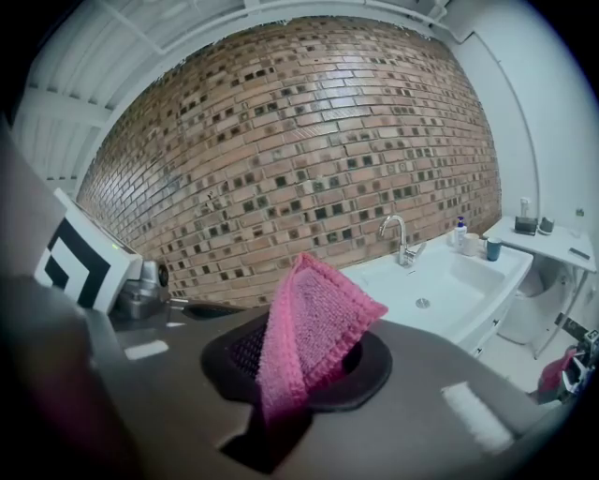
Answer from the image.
**Which has more distance from the camera: the faucet seen at (403, 254) or the spot at (187, 271)?**
spot at (187, 271)

**Which is closer: the spot at (380, 262), the spot at (300, 150)?**
spot at (300, 150)

**I'm wondering how far the spot at (380, 262) is from the faucet seen at (403, 254). I need it in m. Leave out the unit.**
0.117

**Is the spot at (311, 145) farther from the camera than the spot at (170, 243), or is it the other way around?**
spot at (170, 243)

**Is the spot at (292, 210) in excess of 0.31 metres from the lens? Reply YES or NO.**
YES.

**Has the spot at (328, 165) got more than 1 metre of space between it and the camera? Reply YES or NO.**
NO.

**Q: distance between the spot at (292, 210) and the spot at (300, 150)? I need it in m. Leave out the unit.**
0.260

